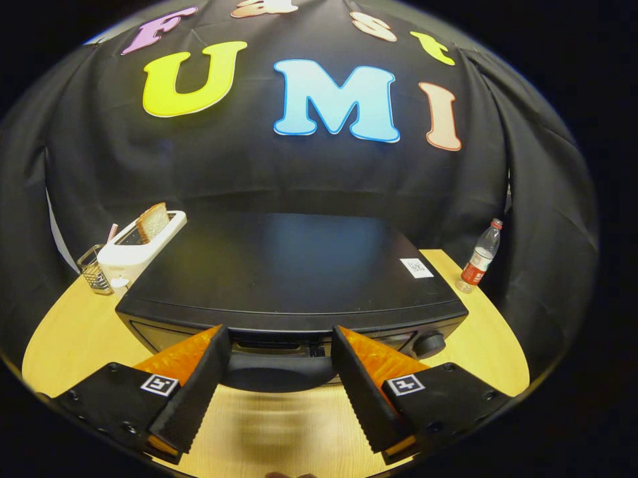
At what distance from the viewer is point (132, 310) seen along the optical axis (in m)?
0.11

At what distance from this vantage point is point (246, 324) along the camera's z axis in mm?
124

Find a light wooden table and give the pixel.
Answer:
(73, 345)

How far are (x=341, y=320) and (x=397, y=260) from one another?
116mm

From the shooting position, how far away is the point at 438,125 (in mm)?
507

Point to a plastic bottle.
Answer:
(480, 257)

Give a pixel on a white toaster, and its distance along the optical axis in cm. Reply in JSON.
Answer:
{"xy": [136, 249], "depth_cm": 22.4}

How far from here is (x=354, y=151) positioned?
1.729 feet

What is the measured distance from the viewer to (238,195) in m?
0.52

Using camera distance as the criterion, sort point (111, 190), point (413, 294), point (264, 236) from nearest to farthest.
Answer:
point (413, 294), point (264, 236), point (111, 190)

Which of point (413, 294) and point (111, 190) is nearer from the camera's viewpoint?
point (413, 294)

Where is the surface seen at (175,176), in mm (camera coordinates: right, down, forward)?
(-370, -196, 449)

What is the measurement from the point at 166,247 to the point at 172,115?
45.6 cm

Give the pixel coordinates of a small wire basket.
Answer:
(93, 271)

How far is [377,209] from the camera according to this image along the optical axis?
2.037 feet

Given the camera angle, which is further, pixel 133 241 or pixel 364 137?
pixel 364 137

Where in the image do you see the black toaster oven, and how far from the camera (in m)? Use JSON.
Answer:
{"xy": [286, 279], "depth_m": 0.177}

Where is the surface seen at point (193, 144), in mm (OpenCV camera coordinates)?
(-305, -282, 423)

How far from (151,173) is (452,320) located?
0.70 m

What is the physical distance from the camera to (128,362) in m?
0.17

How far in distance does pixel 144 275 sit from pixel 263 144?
45.1cm

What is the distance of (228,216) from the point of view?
297mm

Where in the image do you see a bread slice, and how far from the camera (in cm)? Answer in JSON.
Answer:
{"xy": [153, 221], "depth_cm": 28.4}
